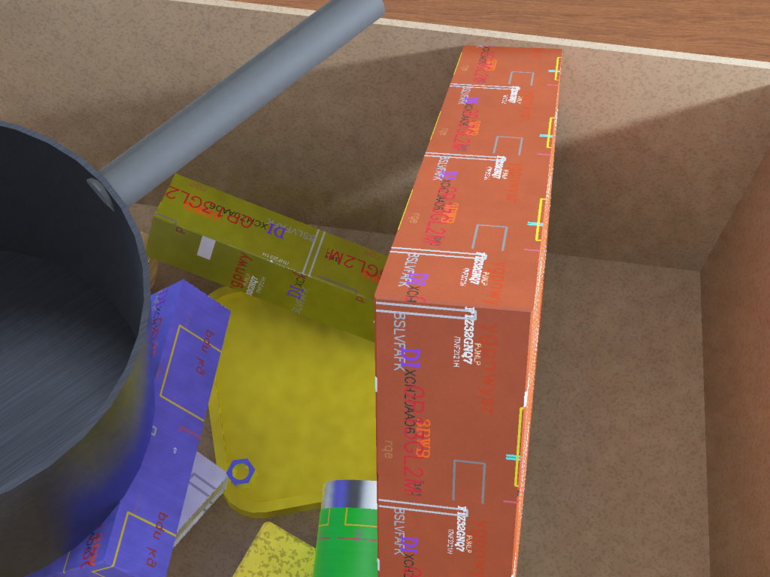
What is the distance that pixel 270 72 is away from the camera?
526mm

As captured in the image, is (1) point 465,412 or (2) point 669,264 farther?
(2) point 669,264

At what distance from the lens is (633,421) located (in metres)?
0.736

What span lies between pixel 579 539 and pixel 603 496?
3.4 centimetres

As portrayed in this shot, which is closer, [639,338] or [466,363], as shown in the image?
[466,363]

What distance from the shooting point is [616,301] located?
30.86 inches

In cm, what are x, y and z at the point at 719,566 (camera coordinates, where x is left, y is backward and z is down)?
(-20.7, -66.6, 17.2)

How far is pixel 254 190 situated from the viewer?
778 millimetres

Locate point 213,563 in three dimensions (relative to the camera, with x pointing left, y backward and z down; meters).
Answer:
(0.108, -0.677, 0.173)

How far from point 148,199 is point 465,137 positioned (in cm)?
36.7

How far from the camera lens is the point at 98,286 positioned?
59.1 cm

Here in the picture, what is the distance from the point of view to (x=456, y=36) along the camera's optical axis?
621 mm

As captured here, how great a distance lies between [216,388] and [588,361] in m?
0.259

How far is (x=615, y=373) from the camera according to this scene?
0.754m

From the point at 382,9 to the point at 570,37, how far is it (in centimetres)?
126.6

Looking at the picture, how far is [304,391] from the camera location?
2.413 feet

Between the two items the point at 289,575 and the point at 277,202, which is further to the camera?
the point at 277,202
